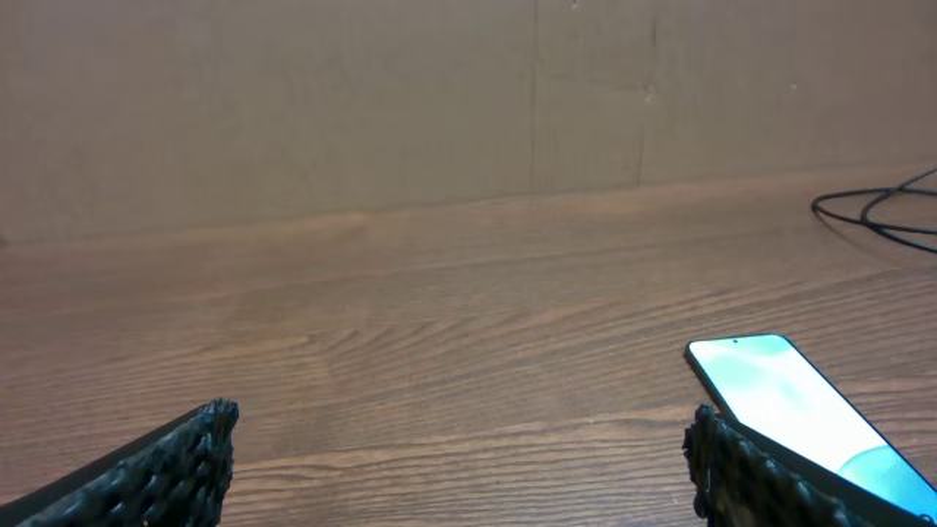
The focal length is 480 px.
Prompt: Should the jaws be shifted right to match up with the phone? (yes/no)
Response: Yes.

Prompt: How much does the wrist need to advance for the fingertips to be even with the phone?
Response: Approx. 17.3 centimetres.

